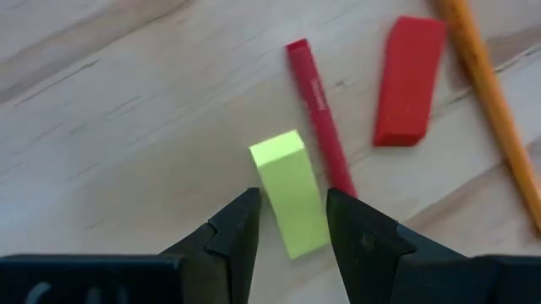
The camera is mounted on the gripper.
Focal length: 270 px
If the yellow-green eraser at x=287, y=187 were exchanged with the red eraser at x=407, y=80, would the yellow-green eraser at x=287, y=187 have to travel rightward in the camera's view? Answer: yes
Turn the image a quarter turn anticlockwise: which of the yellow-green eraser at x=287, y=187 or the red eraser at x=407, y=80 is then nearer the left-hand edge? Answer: the red eraser
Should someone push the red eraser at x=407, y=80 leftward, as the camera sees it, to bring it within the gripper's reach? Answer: yes
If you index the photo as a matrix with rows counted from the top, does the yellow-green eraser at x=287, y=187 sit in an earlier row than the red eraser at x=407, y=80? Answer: no
